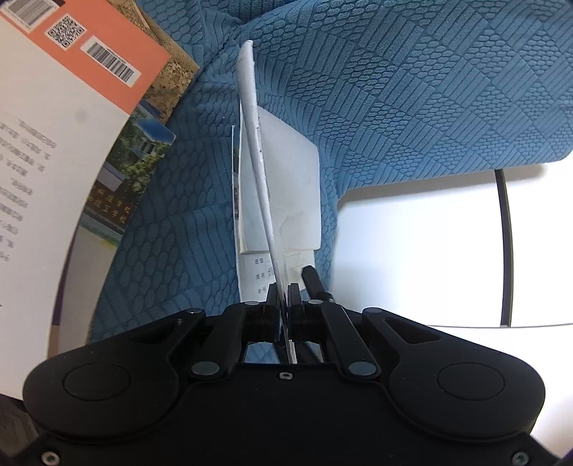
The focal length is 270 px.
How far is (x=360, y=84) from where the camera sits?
0.307 metres

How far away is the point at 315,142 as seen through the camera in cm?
41.4

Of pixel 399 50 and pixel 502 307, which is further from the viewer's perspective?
pixel 502 307

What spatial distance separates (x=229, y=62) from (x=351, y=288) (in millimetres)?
471

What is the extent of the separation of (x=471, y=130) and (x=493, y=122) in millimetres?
44

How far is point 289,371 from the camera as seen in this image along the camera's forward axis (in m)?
0.060

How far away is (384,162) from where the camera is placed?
0.436m

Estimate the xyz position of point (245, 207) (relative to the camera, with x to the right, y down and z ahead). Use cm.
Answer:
(-3.9, -2.0, 26.9)

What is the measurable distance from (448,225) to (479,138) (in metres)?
0.207

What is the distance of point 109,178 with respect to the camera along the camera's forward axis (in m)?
0.136

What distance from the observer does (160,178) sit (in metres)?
0.184

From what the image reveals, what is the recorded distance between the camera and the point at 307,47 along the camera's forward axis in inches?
10.29

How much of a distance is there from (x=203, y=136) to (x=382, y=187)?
47.0 centimetres

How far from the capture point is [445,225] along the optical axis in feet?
1.591

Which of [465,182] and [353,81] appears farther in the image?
[465,182]

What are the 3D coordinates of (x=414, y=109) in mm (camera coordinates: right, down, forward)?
(185, -166, 321)

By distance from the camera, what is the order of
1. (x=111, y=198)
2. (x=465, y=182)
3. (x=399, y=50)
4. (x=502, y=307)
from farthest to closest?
1. (x=465, y=182)
2. (x=502, y=307)
3. (x=399, y=50)
4. (x=111, y=198)

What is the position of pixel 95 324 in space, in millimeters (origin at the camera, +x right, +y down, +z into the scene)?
(-121, 63, 131)

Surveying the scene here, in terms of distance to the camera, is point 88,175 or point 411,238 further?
point 411,238

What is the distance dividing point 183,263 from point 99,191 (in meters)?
0.092

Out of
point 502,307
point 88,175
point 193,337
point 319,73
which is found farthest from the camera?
point 502,307

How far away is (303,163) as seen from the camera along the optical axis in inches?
14.90

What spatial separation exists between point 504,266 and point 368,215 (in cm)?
32.8
